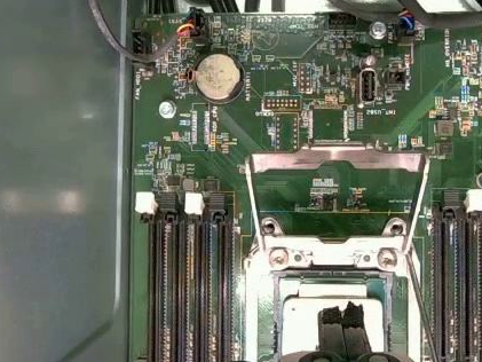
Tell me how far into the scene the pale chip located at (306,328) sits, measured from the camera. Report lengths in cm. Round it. 19 centimetres
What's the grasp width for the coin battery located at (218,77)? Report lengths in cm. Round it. 2 centimetres
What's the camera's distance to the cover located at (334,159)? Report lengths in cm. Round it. 20 centimetres
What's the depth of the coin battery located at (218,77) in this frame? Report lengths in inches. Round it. 8 inches
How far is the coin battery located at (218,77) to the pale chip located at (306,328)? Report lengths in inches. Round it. 4 inches
